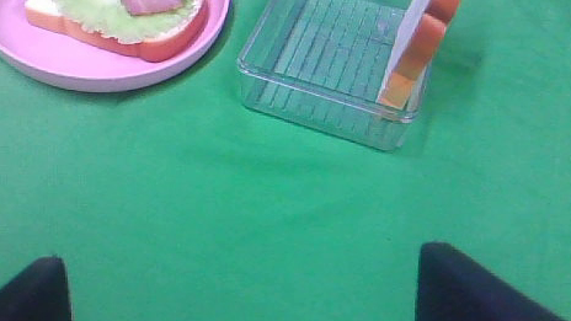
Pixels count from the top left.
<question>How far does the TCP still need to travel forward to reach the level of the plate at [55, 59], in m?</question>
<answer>0.38 m</answer>
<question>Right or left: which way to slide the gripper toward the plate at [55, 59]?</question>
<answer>Left</answer>
